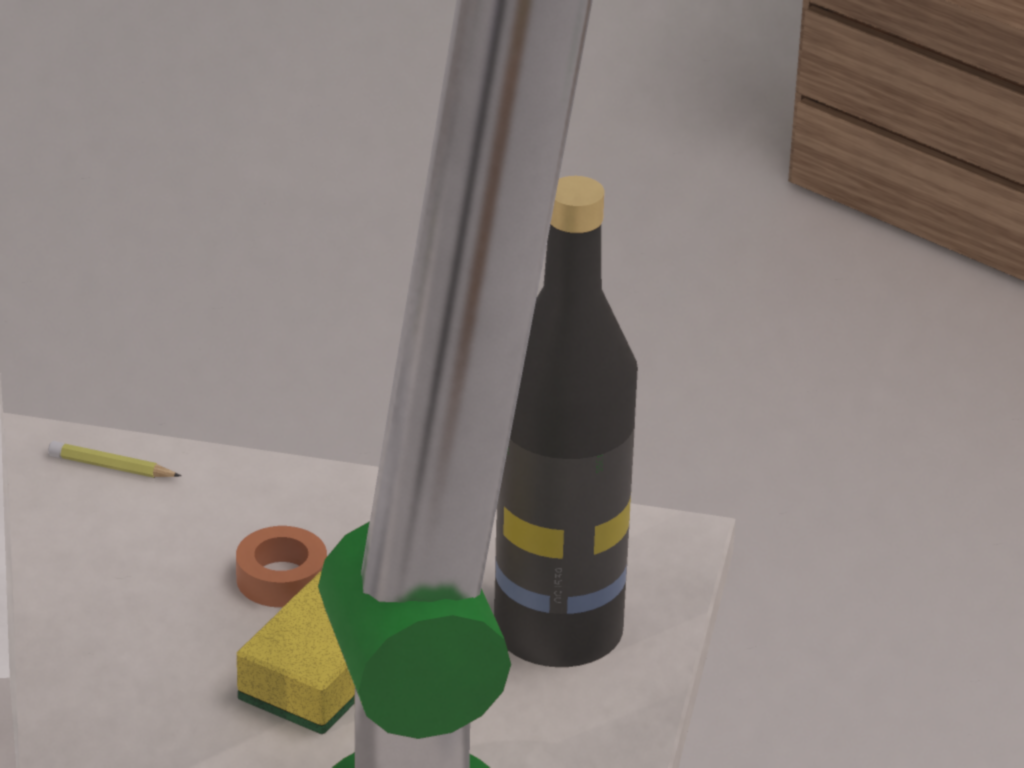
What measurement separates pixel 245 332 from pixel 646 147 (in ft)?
1.744

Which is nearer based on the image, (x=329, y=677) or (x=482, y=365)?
(x=482, y=365)

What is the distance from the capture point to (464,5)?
1647 millimetres

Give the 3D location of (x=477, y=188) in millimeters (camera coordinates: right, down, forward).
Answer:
(-16, -91, 1681)

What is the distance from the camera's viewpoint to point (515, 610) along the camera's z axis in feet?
6.771

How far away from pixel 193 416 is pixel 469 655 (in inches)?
62.01

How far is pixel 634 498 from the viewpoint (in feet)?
10.777

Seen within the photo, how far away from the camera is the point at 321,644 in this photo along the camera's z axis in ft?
6.665

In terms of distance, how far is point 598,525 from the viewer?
2.021 metres

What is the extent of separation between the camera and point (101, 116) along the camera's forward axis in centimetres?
379.9

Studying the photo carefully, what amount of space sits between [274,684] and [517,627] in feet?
0.484

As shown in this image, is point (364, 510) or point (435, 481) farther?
point (364, 510)

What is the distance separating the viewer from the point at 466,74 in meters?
1.658

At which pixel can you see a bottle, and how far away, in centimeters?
[568,456], 198.7 centimeters

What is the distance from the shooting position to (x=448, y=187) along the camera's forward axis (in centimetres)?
169.0

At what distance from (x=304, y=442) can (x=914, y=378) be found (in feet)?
1.935

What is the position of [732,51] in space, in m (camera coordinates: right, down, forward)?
(0.241, -0.363, 3.940)

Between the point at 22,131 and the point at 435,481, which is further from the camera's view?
the point at 22,131
